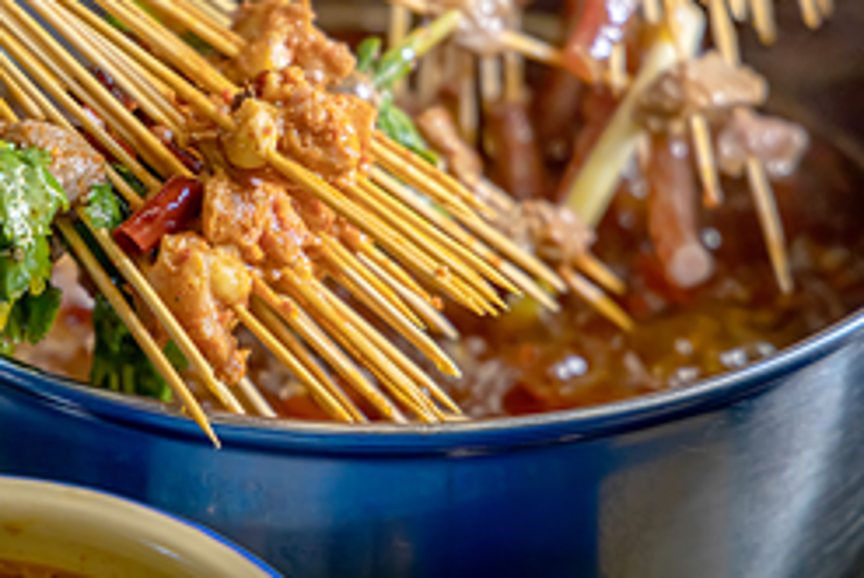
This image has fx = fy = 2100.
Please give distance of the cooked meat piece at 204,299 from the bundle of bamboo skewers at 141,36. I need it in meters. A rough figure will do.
about 0.09 m
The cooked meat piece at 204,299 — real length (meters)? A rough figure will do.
about 0.04 m
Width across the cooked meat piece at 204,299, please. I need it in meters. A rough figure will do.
about 0.02 m
